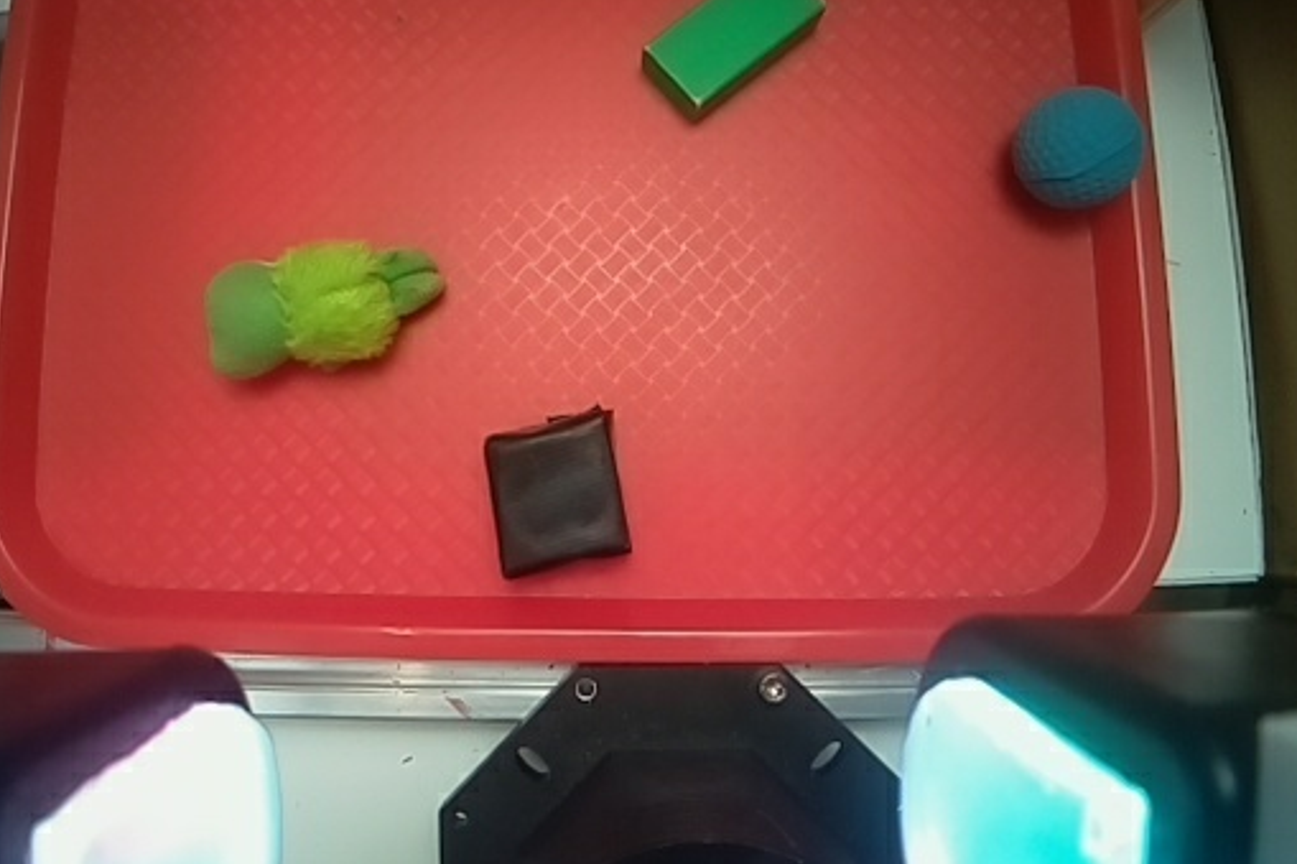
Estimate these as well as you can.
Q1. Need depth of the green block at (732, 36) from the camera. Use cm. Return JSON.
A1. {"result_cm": 30.0}

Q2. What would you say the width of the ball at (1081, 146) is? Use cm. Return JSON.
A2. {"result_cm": 4.3}

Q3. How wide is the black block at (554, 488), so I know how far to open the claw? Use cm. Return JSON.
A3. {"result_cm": 4.2}

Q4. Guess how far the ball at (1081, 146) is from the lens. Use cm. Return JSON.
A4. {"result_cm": 27.0}

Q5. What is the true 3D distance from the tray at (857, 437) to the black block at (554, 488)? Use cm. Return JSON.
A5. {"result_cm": 10.9}

